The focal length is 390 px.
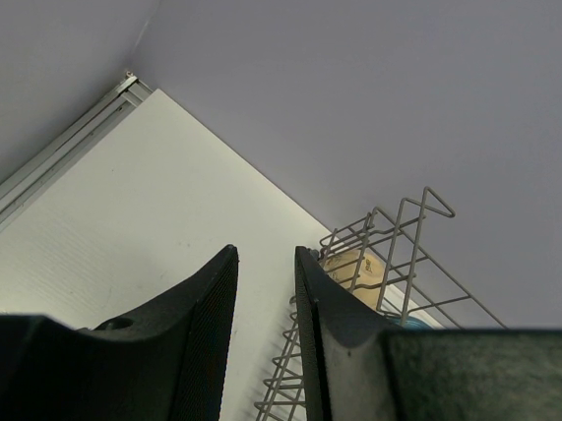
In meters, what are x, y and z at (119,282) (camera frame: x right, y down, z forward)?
(-0.196, 0.088, 0.466)

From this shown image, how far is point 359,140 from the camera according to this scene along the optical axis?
555mm

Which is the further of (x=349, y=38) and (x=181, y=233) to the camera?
(x=181, y=233)

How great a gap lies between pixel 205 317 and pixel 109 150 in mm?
506

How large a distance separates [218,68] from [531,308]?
65.3 centimetres

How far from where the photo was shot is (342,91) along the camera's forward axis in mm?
513

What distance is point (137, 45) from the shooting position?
580 millimetres

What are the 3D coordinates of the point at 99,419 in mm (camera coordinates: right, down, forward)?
(-22, 25, 45)

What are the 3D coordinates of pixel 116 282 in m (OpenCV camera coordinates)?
(-0.199, 0.087, 0.464)

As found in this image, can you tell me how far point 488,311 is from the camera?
0.688 m

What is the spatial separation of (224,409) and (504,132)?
488 mm

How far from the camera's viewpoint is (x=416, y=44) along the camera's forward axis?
1.446 ft

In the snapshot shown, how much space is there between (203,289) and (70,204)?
1.457ft

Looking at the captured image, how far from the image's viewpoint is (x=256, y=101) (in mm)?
574

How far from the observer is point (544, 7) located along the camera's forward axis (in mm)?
377

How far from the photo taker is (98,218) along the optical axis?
0.482m

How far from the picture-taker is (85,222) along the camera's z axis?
0.471m

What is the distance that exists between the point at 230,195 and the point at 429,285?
40.3cm

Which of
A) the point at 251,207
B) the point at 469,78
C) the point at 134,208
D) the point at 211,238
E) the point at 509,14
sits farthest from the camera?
the point at 251,207

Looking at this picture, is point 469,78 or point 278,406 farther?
point 278,406

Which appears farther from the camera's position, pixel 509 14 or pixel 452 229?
pixel 452 229

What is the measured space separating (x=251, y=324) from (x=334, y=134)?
0.979ft

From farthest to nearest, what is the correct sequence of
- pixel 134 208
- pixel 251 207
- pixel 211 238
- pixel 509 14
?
pixel 251 207 → pixel 211 238 → pixel 134 208 → pixel 509 14
